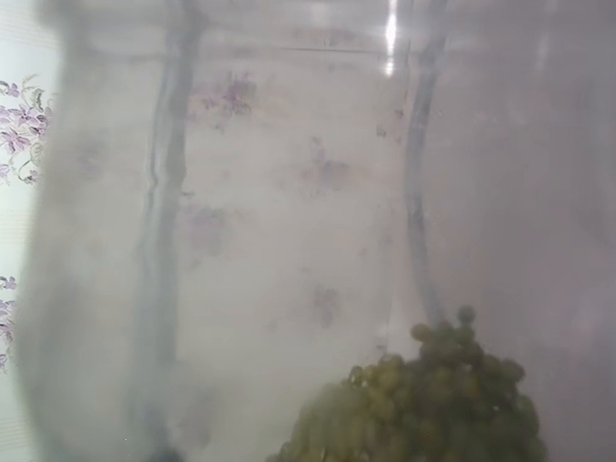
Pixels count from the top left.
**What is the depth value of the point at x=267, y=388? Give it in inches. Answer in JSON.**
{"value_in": 7.2}

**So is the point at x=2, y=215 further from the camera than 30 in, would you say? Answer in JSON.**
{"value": false}

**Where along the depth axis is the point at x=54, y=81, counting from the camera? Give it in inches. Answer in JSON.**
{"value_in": 20.5}

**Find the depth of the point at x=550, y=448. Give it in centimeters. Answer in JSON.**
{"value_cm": 14.4}

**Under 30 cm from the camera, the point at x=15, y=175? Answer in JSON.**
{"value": false}

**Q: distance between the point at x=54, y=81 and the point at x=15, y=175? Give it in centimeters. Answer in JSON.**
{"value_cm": 11.2}

